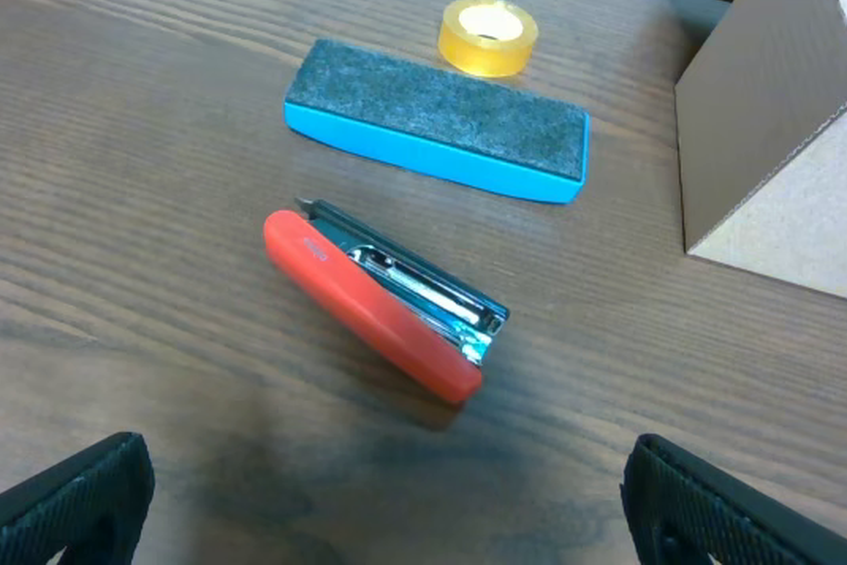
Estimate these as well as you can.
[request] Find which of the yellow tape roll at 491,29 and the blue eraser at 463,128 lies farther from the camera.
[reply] yellow tape roll
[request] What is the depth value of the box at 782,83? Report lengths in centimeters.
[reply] 20.7
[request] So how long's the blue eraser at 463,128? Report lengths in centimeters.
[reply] 14.3
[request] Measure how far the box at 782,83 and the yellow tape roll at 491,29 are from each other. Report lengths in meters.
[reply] 0.153
